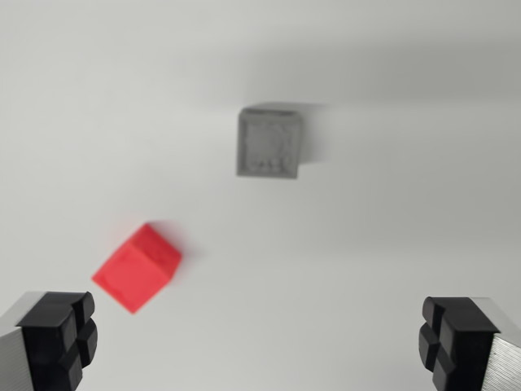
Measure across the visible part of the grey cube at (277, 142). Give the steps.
True size ~ 5.2 cm
Edges: (238, 141), (299, 144)
Size in pixels = sqrt((299 - 238)**2 + (144 - 141)**2) = 61 px
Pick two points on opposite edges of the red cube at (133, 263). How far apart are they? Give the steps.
True size ~ 5.4 cm
Edges: (118, 249), (161, 288)
Size in pixels = sqrt((161 - 118)**2 + (288 - 249)**2) = 58 px
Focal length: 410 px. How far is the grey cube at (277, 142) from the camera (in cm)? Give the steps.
Distance from the camera = focal length * true size / size in pixels = 410 * 5.2 / 61 = 35.0 cm
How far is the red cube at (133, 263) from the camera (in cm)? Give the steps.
Distance from the camera = focal length * true size / size in pixels = 410 * 5.4 / 58 = 38.2 cm
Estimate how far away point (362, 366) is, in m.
0.475
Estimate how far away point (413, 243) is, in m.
0.432
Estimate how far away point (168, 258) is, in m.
0.413
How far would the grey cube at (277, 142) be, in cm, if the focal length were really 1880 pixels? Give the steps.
Distance from the camera = focal length * true size / size in pixels = 1880 * 5.2 / 61 = 160.3 cm
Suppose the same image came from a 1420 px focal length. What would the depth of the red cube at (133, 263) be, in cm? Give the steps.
Distance from the camera = focal length * true size / size in pixels = 1420 * 5.4 / 58 = 132.2 cm
